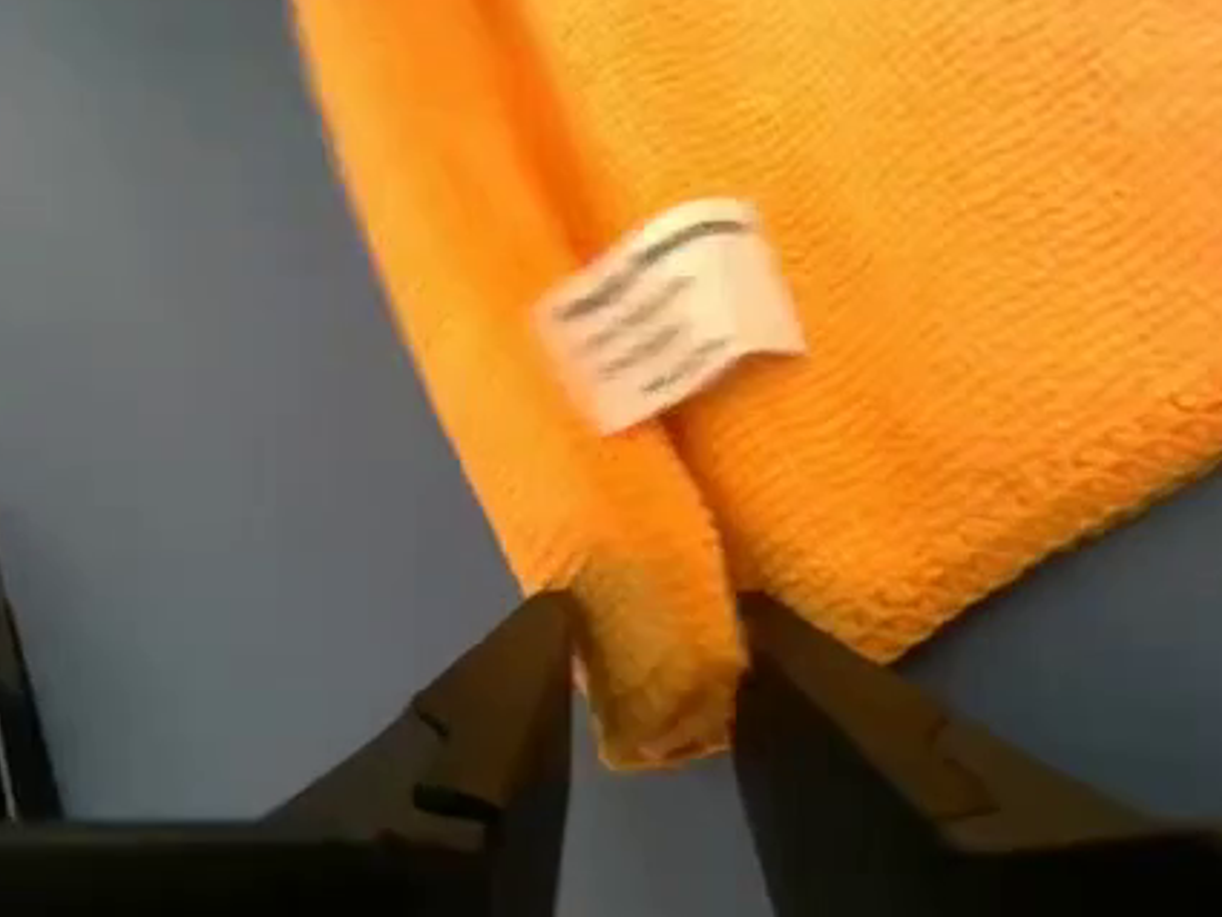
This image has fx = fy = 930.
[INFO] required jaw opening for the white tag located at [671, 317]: 1.1in
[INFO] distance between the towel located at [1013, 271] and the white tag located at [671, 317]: 1.4in
